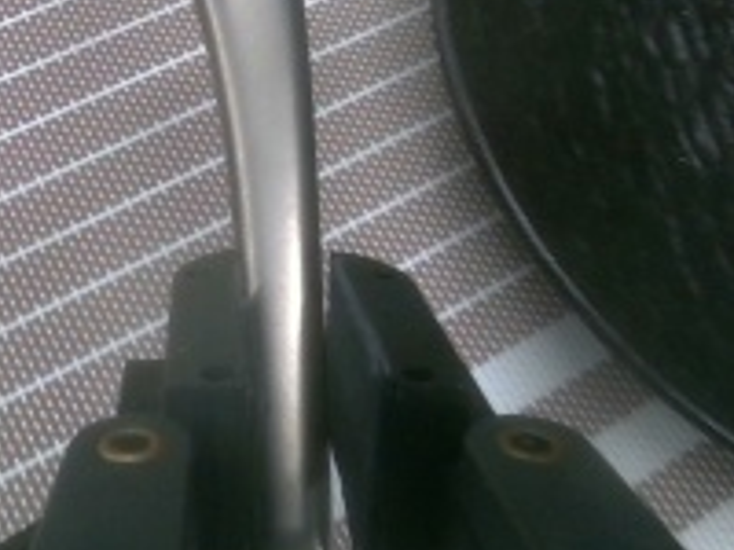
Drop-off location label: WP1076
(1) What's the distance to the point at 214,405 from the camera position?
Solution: 7.5 cm
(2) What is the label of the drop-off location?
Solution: WP1076
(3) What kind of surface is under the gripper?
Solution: A woven surface with pale stripes
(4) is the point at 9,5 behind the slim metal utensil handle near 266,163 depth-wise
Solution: yep
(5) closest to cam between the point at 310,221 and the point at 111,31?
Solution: the point at 310,221
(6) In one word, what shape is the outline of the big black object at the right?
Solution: Round
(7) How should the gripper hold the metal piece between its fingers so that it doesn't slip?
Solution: Grip it firmly from both sides and keep it steady while moving.
